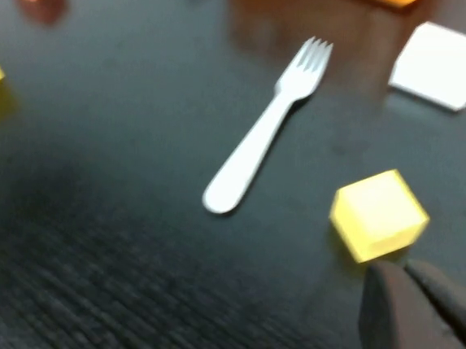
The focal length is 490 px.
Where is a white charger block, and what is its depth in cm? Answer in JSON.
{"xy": [428, 71], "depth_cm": 34.2}
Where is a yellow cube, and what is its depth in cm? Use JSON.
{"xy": [378, 216], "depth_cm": 27.6}
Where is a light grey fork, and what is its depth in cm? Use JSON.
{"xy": [300, 78], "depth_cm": 37.6}
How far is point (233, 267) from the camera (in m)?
0.304
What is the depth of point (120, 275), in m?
0.308
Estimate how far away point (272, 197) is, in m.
0.328
